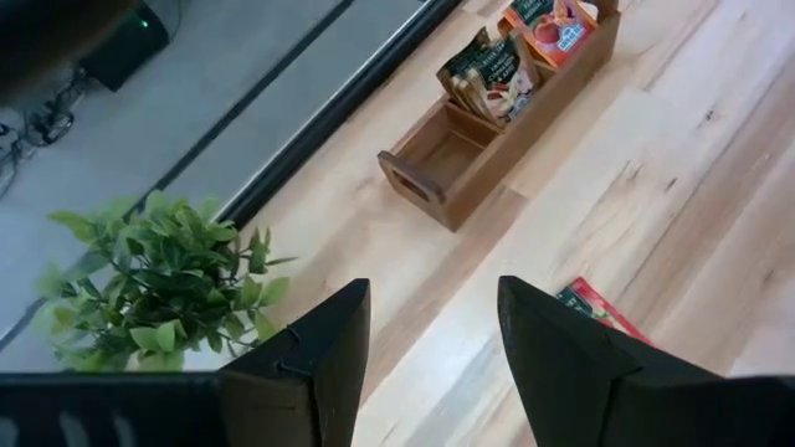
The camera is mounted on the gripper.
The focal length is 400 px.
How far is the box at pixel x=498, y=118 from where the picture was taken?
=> 346 mm.
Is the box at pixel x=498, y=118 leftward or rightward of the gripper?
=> Right.
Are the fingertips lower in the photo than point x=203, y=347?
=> No.
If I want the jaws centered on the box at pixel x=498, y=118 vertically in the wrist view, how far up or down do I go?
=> 25 mm up.
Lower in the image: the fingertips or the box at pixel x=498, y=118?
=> The fingertips.
